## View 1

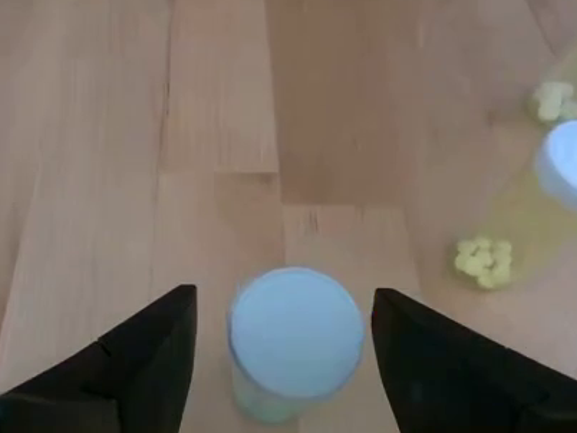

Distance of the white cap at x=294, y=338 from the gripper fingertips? roughly 0.8 in
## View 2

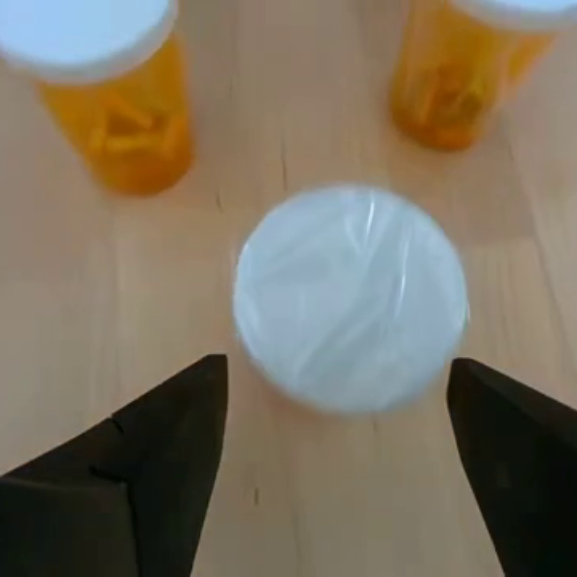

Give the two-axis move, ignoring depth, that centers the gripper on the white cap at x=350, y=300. 0.0 in to the right; 0.7 in up
